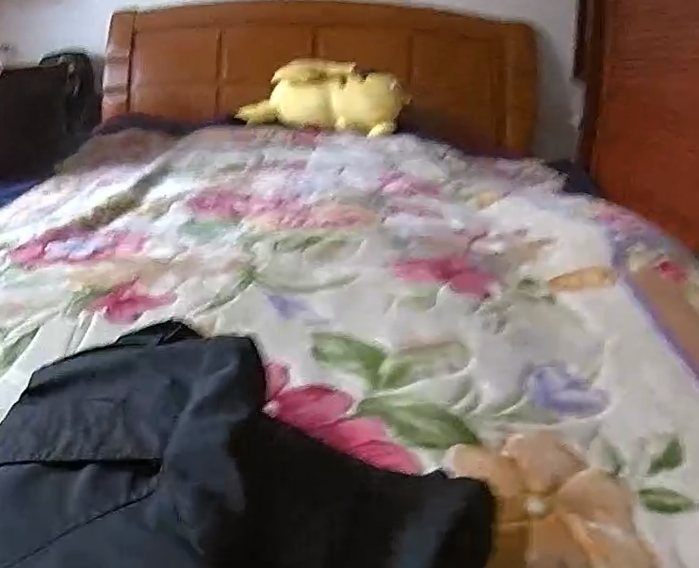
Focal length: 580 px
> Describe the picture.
A bed with a wooden headboard and a flowery cover has a yellow plush toy at its far end and a dark piece of fabric in the foreground.
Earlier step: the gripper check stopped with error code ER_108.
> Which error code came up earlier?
The earlier error code was ER_108.
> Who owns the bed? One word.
Unknown
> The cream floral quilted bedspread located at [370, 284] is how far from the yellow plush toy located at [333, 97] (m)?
1.08 m
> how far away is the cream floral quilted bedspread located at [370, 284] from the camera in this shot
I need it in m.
0.67 m
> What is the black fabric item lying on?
The black fabric item is lying on the floral bedspread.
